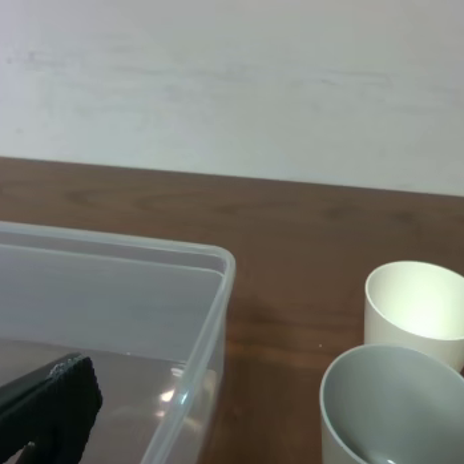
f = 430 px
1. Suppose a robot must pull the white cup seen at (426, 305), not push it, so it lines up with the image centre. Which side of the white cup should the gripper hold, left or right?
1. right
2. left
2. left
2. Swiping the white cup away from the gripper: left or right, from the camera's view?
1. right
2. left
1. right
